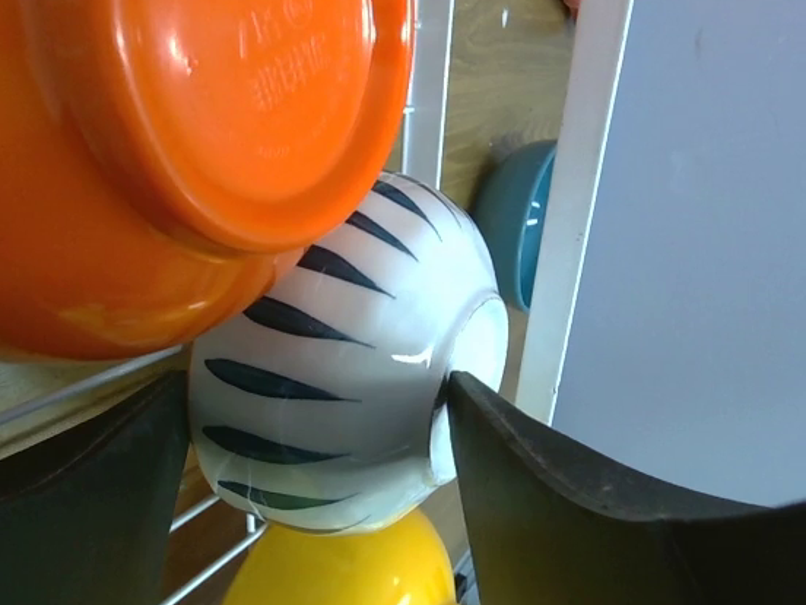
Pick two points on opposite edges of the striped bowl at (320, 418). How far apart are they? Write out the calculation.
Physical size ≈ 9.1 cm
Edges: (223, 499), (489, 262)
Size in pixels = sqrt((489 - 223)^2 + (499 - 262)^2) = 356 px
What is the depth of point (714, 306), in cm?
56.1
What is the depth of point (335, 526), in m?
0.140
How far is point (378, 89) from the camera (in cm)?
8.3
